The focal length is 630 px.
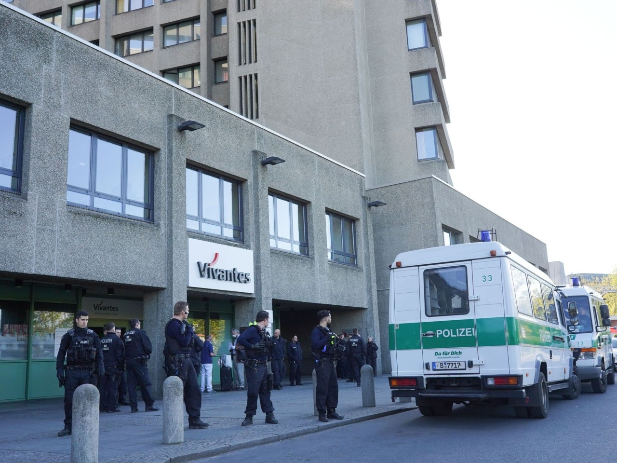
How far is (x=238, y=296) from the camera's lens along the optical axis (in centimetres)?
1807

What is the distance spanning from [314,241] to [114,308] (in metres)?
7.01

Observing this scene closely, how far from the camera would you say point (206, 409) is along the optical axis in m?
12.8

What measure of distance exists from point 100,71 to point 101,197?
2876mm

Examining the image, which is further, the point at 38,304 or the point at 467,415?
the point at 38,304

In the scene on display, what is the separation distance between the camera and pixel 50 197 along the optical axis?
12938 millimetres

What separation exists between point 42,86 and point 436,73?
24.5 metres

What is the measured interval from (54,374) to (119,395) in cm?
245

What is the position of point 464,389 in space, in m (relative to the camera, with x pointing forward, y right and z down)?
(9.70, 2.43, 2.46)

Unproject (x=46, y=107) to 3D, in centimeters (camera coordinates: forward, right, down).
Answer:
(1311, -542, -257)

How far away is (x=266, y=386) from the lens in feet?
33.4

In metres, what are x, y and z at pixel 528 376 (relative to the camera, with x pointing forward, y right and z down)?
(9.63, 3.40, 2.24)

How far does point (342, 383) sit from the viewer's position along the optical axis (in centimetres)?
2023

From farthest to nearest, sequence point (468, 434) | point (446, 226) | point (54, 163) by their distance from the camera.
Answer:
point (446, 226) → point (54, 163) → point (468, 434)

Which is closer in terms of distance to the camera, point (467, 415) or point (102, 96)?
point (467, 415)

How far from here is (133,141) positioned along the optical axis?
15.4 metres

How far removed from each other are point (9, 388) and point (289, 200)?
10.3 meters

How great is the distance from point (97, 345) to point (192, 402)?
5.71ft

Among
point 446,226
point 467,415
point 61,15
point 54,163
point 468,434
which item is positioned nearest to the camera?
point 468,434

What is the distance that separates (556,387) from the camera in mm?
11762

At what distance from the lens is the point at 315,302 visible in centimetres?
2128

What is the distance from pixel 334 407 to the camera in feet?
34.8
